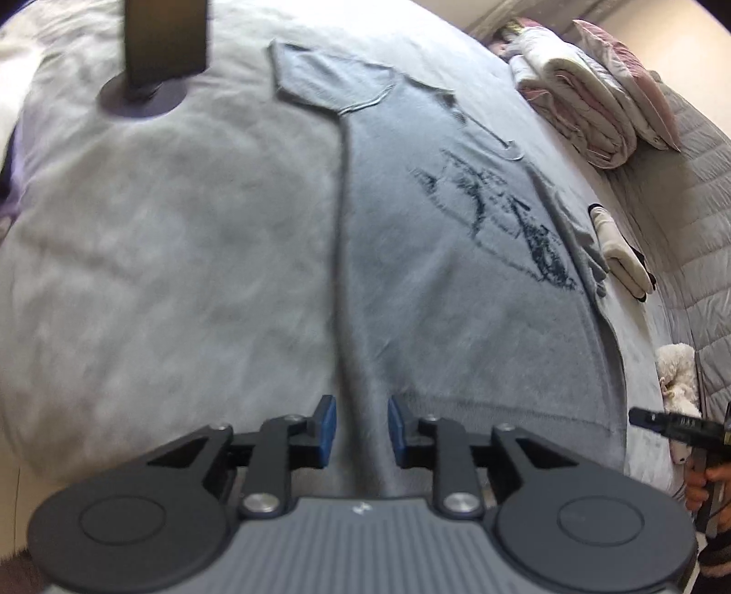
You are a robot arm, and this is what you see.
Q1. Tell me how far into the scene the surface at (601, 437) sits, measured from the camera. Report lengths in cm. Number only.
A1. 29.2

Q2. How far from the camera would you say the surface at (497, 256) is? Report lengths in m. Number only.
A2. 0.318

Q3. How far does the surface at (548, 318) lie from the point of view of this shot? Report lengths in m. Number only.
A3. 0.325

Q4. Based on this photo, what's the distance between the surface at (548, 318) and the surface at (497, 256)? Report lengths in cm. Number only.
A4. 8.8

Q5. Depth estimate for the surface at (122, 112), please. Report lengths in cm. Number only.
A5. 18.3

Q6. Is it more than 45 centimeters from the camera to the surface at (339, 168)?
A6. no

